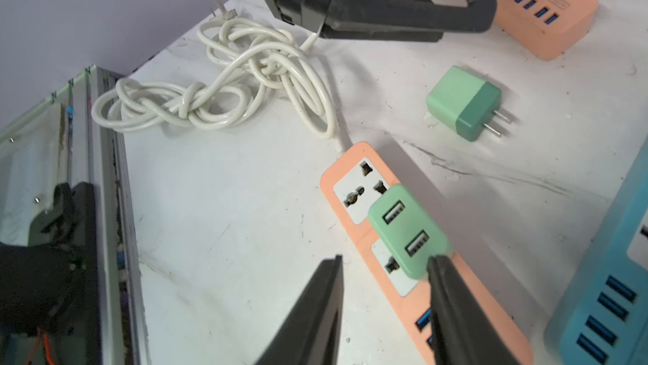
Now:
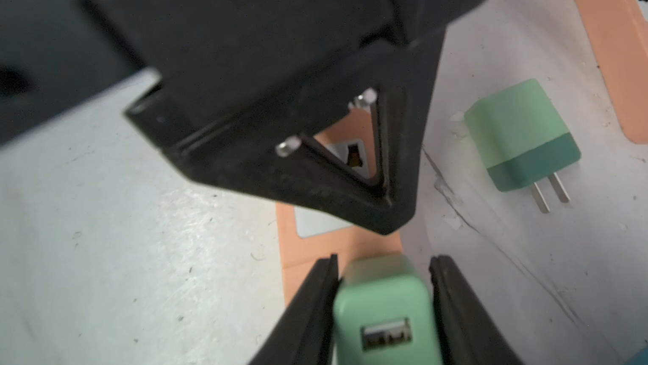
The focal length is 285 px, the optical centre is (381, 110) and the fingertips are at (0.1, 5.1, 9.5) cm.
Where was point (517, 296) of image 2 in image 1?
[514, 199]
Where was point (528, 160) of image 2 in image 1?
[467, 114]
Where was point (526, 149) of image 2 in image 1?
[463, 107]
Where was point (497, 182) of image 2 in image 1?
[467, 137]
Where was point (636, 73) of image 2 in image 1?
[518, 21]
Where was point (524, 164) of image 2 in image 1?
[464, 118]
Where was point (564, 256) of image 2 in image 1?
[535, 156]
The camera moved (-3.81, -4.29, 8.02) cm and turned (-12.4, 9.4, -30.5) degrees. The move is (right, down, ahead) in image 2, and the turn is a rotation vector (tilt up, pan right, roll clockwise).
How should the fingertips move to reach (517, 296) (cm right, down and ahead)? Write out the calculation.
In image 1: (514, 199)
Lens distortion: small
Without the rotation = (514, 199) rotated by (12.4, -9.4, 30.5) degrees = (416, 172)
Parallax in y = 172 - 296 = -124 px
Pixels from centre = 172 - 110 = 62 px
Depth = (focal length * move down - pixels from centre * move ahead) / parallax = (285 * (-4.29) - 62 * 8.02) / (-124) = (-1222.65 - 497.24) / (-124) = -1719.89 / (-124) = 13.9 cm
Right of the camera ~ 6.6 cm
Down from the camera ~ 8.4 cm
Offset = (right, down, depth) - fingertips = (6.6, 8.4, 13.9) - (0.1, 5.1, 9.5) = (6.5, 3.3, 4.4) cm
Between the fingers? no
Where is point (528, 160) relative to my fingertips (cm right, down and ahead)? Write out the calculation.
In image 1: (467, 114)
Lens distortion: small
Without the rotation = (467, 114) rotated by (12.4, -9.4, 30.5) degrees = (423, 86)
Parallax in x = 423 - 528 = -105 px
Pixels from centre = 423 - 381 = 42 px
Depth = (focal length * move right - pixels from centre * move ahead) / parallax = (285 * (-3.81) - 42 * 8.02) / (-105) = (-1085.85 - 336.84) / (-105) = -1422.69 / (-105) = 13.5 cm
Right of the camera ~ 6.9 cm
Down from the camera ~ 2.2 cm
Offset = (right, down, depth) - fingertips = (6.9, 2.2, 13.5) - (0.1, 5.1, 9.5) = (6.8, -2.9, 4.0) cm
Between the fingers? no
